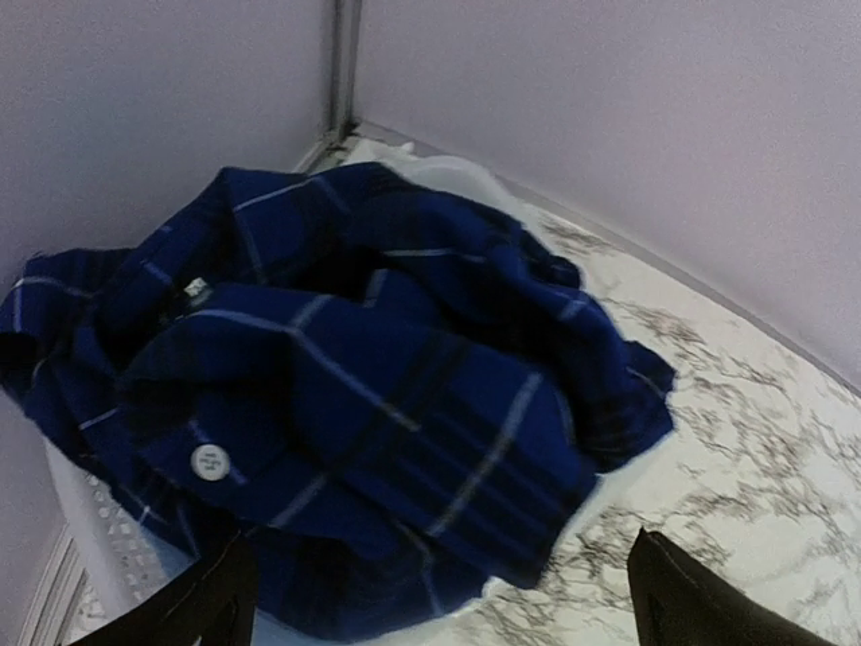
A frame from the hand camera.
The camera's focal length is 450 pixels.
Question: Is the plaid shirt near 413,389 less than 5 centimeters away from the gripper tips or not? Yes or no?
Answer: no

